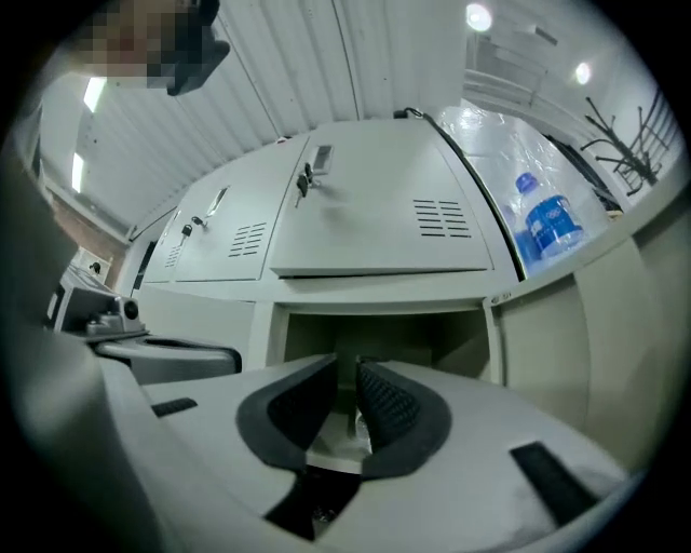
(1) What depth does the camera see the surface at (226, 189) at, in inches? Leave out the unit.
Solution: 13.6
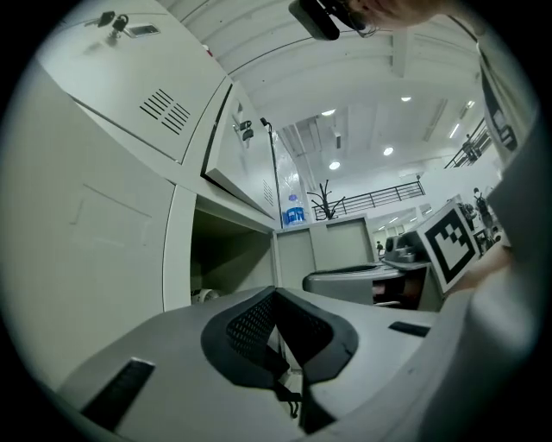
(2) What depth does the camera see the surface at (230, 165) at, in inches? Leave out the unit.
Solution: 7.8
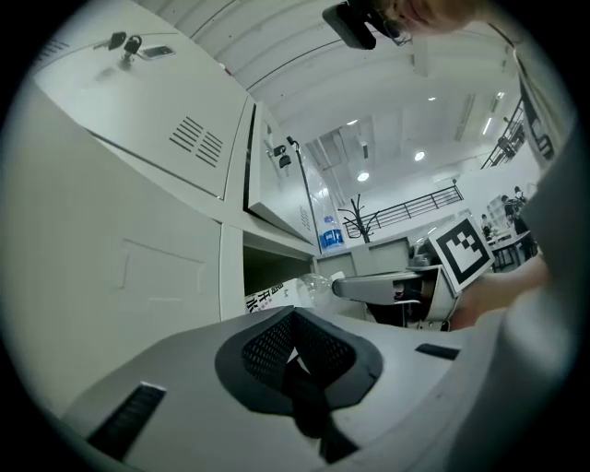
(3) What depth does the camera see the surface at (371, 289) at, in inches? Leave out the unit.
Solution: 5.7
